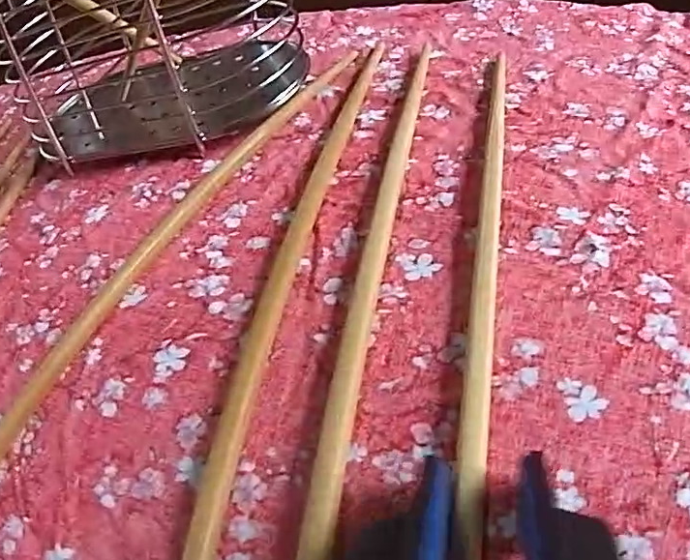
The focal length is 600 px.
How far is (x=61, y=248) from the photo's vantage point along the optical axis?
0.22 m

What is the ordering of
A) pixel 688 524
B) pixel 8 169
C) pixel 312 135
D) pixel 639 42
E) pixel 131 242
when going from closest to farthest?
pixel 688 524
pixel 131 242
pixel 312 135
pixel 639 42
pixel 8 169

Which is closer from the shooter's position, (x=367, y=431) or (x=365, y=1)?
(x=367, y=431)

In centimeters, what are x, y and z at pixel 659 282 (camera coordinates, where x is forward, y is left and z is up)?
(15.3, -8.9, 0.0)

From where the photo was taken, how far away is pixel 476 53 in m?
0.27

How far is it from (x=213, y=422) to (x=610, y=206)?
0.14 metres

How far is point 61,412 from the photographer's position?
16.5 cm

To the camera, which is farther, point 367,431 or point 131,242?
point 131,242

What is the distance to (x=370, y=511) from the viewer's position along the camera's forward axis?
125 mm

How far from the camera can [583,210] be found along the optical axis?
0.18m

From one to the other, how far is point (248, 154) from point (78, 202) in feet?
0.27

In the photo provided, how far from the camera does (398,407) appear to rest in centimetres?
14.3

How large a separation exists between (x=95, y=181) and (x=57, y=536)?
0.17 metres

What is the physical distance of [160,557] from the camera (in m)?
0.13

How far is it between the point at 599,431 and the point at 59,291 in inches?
7.33

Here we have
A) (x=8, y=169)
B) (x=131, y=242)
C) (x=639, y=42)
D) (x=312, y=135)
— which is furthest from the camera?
(x=8, y=169)

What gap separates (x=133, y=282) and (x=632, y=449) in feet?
0.53

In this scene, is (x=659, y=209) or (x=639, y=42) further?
(x=639, y=42)

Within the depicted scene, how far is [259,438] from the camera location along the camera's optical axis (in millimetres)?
145

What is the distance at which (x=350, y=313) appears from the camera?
159 millimetres

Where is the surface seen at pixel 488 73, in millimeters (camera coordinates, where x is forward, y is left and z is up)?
(251, -60, 93)

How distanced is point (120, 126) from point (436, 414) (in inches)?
8.01

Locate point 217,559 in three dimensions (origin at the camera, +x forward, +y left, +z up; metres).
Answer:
(0.124, 0.032, -0.062)
